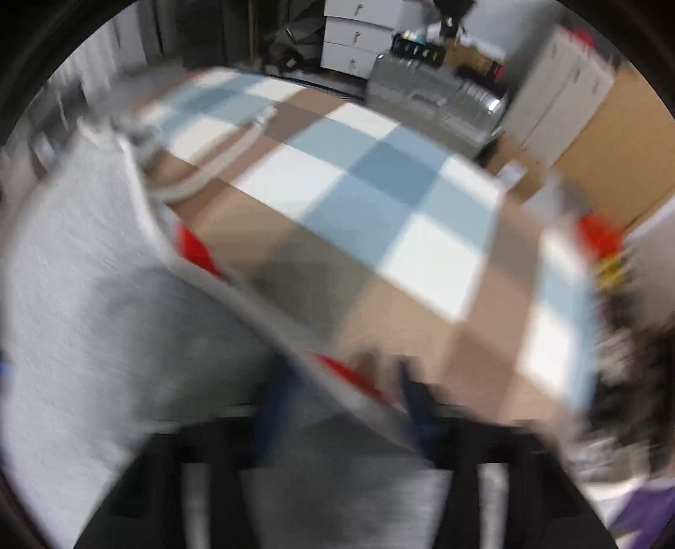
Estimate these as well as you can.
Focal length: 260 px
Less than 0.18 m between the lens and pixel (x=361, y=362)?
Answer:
yep
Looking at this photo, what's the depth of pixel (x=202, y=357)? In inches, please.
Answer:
4.7 in
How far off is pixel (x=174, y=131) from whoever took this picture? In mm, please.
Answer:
187 mm
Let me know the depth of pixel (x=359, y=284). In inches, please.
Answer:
6.1 in
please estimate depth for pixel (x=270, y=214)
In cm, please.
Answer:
16.4 cm
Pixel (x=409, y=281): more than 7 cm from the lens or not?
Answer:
yep
